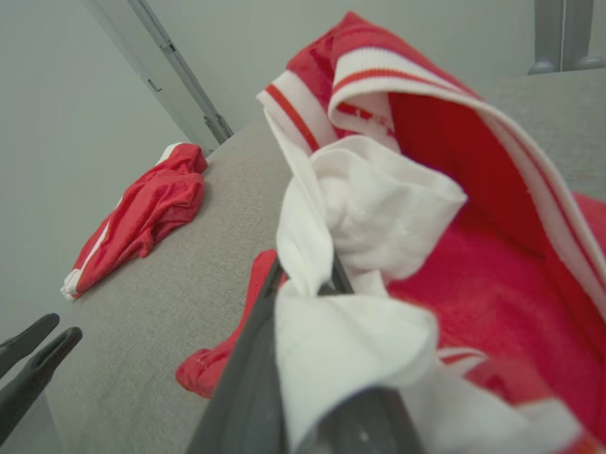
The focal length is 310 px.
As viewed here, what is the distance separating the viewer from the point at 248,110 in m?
1.032

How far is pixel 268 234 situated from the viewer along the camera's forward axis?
0.277 meters

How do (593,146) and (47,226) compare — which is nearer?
(593,146)

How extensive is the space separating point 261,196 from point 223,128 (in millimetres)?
941

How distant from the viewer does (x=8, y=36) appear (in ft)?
1.981

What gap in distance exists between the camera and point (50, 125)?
0.667 m

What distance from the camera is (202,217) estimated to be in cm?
35.5

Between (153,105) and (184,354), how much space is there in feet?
2.546

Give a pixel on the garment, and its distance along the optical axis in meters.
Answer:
(490, 283), 0.149 meters

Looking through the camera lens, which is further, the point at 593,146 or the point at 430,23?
the point at 430,23

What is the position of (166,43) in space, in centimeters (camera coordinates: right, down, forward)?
(-44.4, -60.1, 98.9)

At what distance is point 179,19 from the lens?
89.0cm

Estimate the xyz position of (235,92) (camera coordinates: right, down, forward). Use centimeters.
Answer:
(-21.9, -43.6, 99.7)

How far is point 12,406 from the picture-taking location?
0.528ft

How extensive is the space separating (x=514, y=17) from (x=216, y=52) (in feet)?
2.457

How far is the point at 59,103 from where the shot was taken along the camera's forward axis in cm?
67.1

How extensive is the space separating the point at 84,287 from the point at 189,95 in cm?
89.7
